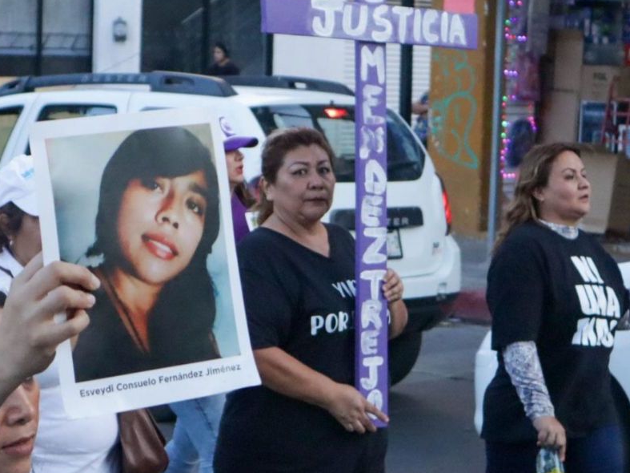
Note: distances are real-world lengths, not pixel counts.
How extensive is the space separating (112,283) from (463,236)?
13.9m

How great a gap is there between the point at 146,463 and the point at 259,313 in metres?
0.51

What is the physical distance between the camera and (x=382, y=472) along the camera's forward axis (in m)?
4.34

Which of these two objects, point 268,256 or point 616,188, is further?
point 616,188

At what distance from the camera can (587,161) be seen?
15643 mm

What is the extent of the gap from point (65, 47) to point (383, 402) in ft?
54.9

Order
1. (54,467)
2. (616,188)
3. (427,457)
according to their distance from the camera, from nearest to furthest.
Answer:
(54,467) < (427,457) < (616,188)

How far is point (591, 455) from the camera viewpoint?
4.82m

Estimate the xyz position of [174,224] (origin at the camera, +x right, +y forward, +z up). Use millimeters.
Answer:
(-227, 2391, 19)

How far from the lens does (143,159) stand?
2.30 meters

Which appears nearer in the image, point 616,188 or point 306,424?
point 306,424

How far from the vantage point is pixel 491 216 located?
41.0ft

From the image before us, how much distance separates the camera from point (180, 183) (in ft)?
7.83

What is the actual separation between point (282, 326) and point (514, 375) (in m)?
0.86

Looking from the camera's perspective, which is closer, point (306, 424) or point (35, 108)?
point (306, 424)

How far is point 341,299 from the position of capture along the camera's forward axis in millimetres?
4202

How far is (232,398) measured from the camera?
14.0 ft

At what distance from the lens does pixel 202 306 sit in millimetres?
2459

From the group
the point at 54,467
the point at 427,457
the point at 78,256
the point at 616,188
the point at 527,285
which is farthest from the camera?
the point at 616,188

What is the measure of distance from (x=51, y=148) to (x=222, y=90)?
6.25 metres

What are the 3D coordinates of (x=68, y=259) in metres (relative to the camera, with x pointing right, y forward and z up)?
(-0.37, 2.20, -0.03)

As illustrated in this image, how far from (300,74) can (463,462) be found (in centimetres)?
1436

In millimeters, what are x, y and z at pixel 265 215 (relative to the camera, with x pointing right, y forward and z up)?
(-152, 4539, 65)
